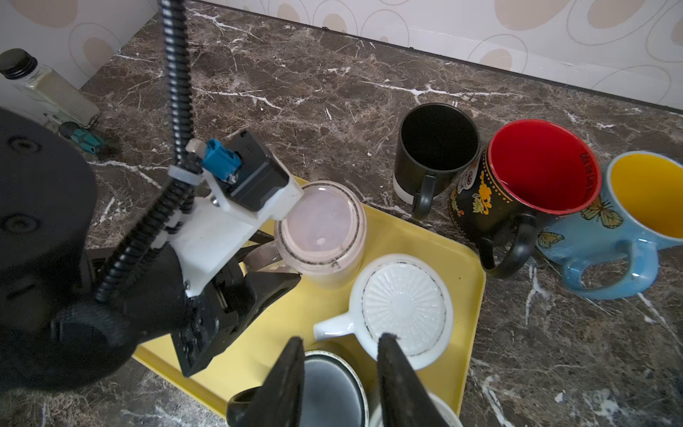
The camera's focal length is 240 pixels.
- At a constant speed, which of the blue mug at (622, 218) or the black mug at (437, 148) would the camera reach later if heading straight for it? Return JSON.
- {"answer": "the black mug"}
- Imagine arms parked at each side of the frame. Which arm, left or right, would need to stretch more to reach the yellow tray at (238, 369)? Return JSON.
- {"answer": "right"}
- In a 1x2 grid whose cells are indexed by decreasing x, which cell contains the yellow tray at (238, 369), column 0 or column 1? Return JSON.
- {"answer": "column 1"}
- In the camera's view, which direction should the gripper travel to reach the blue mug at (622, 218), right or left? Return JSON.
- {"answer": "right"}
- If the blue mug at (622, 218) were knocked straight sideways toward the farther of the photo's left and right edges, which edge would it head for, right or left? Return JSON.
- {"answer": "left"}
